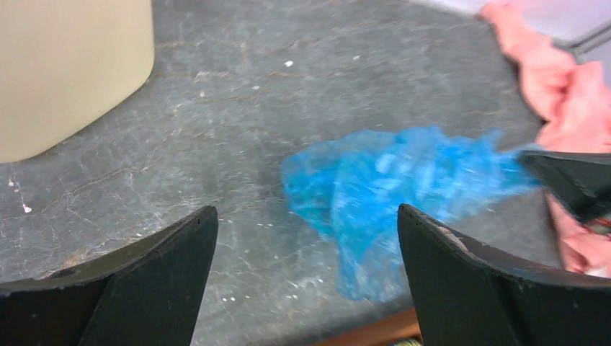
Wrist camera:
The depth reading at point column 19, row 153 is 24.1 centimeters.
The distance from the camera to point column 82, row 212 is 26.3 centimeters.
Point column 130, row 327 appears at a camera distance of 7.7 centimeters.
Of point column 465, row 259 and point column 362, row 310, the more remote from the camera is point column 362, row 310.
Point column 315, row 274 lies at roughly 32.2 centimeters from the camera.
